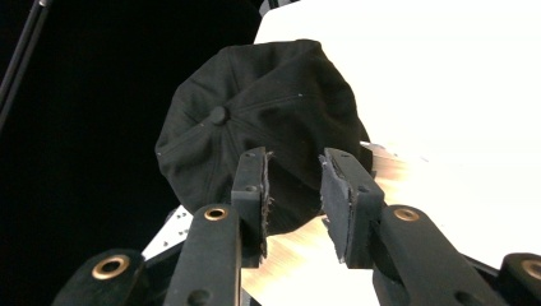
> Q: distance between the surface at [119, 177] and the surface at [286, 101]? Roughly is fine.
1101 mm
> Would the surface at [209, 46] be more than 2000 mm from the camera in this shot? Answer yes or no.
no
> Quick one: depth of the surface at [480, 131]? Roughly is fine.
313 mm
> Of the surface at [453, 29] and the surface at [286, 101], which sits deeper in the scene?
the surface at [453, 29]
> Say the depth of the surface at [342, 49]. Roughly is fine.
486 mm
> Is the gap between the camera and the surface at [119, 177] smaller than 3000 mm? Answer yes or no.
yes
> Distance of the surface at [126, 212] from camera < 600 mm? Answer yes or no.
no
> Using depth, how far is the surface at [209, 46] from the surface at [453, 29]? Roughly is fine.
1005 mm
